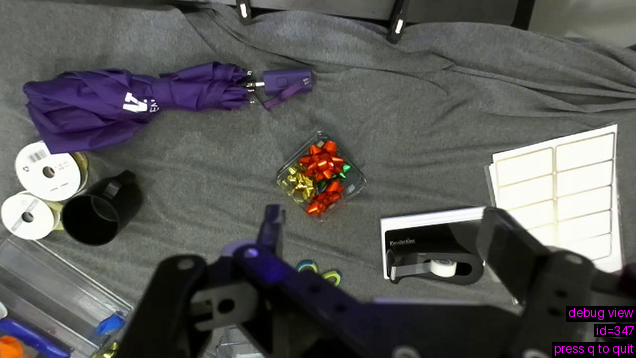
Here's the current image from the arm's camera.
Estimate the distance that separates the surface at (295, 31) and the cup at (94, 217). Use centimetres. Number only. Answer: 43.6
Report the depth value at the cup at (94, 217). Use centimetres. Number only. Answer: 59.1
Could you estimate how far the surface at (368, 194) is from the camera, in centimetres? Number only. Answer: 65.0
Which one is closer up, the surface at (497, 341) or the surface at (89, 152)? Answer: surface at (497, 341)
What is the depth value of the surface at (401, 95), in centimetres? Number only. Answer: 59.7
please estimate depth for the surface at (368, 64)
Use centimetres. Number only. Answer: 57.7
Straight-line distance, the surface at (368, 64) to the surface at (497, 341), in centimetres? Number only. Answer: 54.2
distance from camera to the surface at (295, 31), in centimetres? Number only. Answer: 55.5
